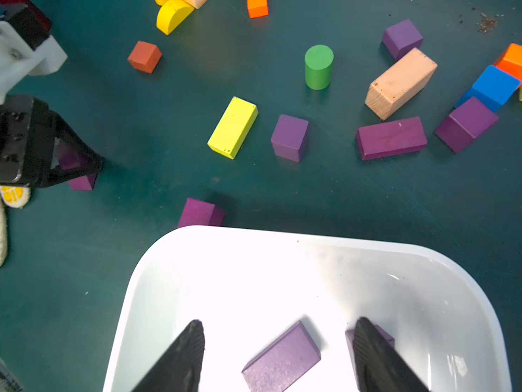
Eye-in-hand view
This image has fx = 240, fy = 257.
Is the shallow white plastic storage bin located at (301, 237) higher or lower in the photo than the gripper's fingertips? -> Higher
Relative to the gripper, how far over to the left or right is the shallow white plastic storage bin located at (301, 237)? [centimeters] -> 1.9 cm to the right
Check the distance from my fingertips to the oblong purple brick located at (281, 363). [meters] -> About 0.125 m
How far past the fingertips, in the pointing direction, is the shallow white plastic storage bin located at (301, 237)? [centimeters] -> About 7.7 cm
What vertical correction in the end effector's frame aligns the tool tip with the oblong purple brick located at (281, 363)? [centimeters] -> 11.1 cm down
